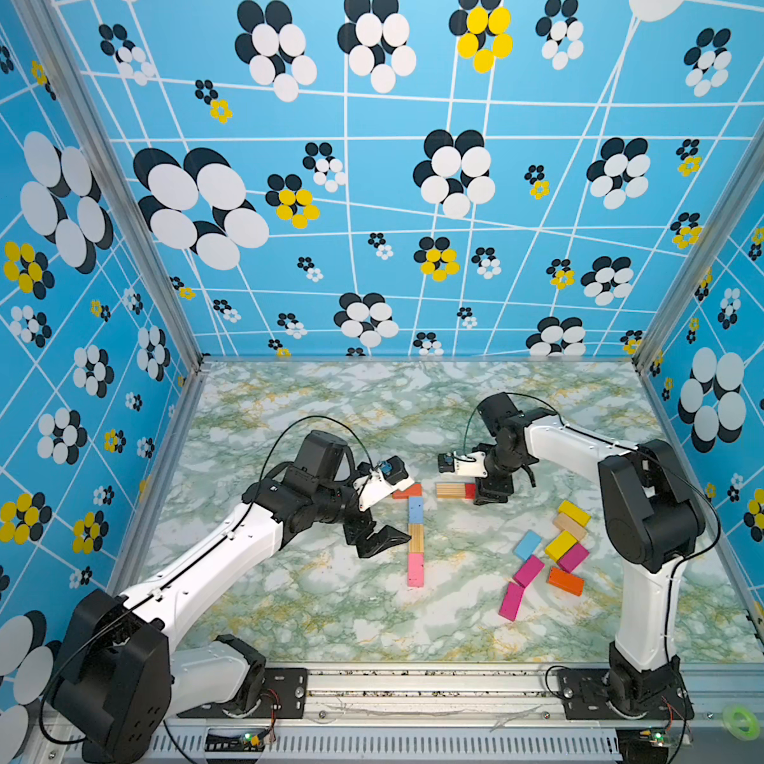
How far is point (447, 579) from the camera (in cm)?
87.5
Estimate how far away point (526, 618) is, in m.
0.825
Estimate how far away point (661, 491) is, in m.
0.587
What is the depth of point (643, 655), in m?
0.624
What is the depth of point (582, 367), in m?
1.215
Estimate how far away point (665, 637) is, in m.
0.611
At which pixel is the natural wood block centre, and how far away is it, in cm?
(445, 490), 97.6 cm
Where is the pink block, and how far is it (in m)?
(415, 562), 0.885 m
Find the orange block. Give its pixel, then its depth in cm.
(556, 576), 87.9 cm
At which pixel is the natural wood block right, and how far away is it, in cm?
(563, 523), 93.3 cm
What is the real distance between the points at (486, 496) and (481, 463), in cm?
6.3
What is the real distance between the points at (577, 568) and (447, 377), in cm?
53.1
